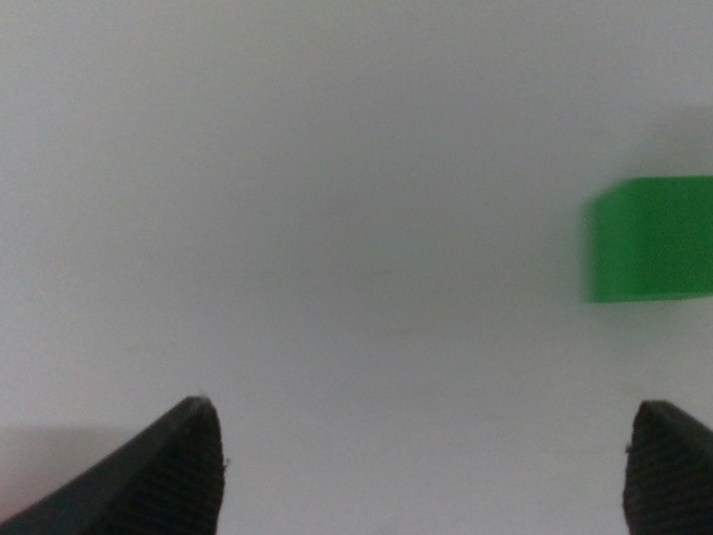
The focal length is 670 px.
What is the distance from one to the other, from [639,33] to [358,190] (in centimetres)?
16.8

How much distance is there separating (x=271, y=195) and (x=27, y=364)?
13.1 centimetres

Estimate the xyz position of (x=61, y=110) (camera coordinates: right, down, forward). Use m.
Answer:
(-0.134, -0.072, 0.315)

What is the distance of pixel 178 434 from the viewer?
100mm

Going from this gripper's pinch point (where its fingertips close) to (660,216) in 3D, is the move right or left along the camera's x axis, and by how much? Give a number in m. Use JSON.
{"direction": "right", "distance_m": 0.111}

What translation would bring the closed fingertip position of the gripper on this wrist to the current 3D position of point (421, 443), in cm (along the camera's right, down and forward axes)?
(1.8, 5.2, 20.0)

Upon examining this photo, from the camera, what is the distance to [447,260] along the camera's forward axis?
0.325 m

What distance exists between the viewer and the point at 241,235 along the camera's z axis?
0.317m

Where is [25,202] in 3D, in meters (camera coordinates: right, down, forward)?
(-0.148, -0.029, 0.312)

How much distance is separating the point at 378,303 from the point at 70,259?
140mm

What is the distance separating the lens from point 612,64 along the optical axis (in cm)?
33.6

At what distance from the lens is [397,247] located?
0.323 metres

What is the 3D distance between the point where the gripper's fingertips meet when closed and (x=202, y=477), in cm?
3.8

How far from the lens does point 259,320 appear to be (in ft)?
1.033

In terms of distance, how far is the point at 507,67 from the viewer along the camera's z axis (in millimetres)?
330

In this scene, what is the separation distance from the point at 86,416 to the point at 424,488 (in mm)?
156

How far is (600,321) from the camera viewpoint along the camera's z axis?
32.7cm

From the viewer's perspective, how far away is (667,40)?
1.118ft

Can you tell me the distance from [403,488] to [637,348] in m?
0.134

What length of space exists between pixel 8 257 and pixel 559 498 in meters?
0.277

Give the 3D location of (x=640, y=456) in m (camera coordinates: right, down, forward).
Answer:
(0.048, 0.032, 0.111)

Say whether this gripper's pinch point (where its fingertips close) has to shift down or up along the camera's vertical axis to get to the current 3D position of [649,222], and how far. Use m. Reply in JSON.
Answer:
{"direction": "up", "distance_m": 0.050}
